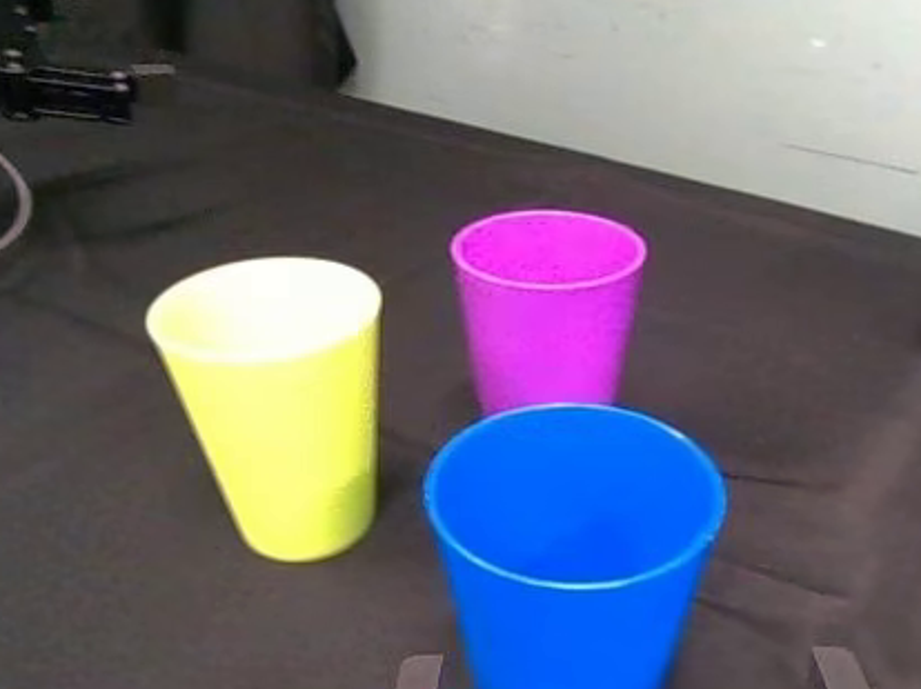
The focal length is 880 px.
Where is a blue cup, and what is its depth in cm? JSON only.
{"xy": [575, 514], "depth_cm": 23.0}
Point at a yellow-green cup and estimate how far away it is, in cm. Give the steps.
Location: (283, 321)
Edges: (263, 258), (263, 554)
Span in pixels = 554 - 258 = 296 px
Physical span ≈ 9.4 cm
Distance from the camera = focal length * physical span / span in pixels = 880 * 9.4 / 296 = 27.9 cm
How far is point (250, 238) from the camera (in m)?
0.486
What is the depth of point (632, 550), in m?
0.228
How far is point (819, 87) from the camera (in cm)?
76.3
